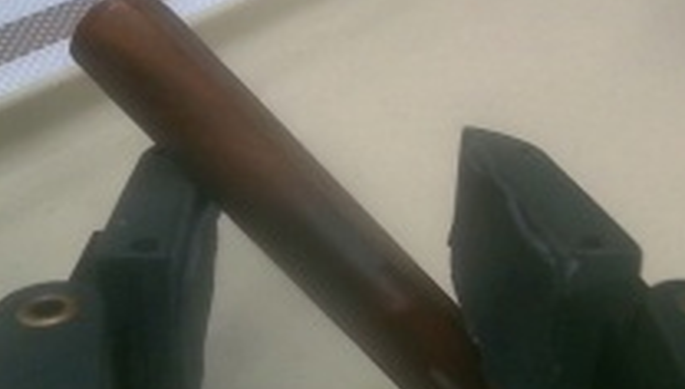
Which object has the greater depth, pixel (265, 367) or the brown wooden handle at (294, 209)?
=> pixel (265, 367)
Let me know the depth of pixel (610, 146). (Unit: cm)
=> 19.8 cm
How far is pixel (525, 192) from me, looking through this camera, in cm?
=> 8.5 cm
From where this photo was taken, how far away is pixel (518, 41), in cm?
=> 21.3 cm
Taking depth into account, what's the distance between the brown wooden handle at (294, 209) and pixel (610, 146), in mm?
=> 138 mm
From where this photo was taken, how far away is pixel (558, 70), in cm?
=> 21.0 cm
